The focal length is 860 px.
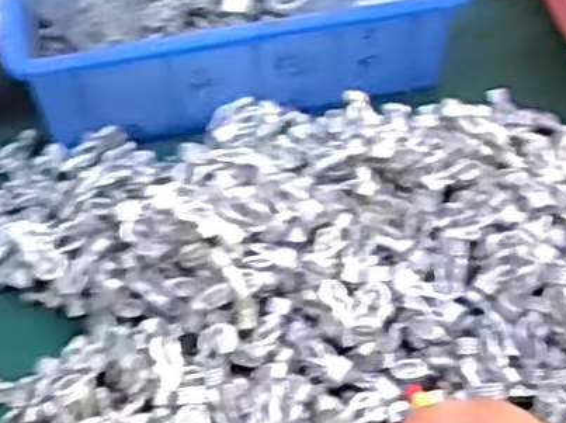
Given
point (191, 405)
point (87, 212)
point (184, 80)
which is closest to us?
point (191, 405)

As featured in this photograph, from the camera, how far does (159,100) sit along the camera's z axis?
57.0 centimetres

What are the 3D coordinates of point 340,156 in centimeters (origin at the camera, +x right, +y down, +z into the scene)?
(3.3, -3.1, 48.3)

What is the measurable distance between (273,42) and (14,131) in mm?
182

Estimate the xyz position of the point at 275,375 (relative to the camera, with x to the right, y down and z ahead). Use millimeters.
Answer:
(-3, 82, 427)

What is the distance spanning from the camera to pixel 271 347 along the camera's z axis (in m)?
0.449

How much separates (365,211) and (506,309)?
0.093 m

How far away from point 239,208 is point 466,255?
12.5cm

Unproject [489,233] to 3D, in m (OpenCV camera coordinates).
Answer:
(0.116, 0.013, 0.472)

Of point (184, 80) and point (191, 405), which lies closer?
point (191, 405)

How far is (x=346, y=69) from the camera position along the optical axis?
22.91 inches

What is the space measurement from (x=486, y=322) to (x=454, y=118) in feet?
0.409

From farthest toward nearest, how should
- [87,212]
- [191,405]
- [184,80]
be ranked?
[184,80]
[87,212]
[191,405]

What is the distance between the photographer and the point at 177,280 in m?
0.448

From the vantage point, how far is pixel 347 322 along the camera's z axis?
0.444 m

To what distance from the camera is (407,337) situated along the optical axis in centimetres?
44.9

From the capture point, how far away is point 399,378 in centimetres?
42.1

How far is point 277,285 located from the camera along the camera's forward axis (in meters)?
0.459

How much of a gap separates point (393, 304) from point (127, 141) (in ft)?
0.726

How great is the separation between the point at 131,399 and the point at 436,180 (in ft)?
0.665

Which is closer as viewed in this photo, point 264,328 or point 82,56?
point 264,328

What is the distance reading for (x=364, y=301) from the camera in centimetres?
45.4
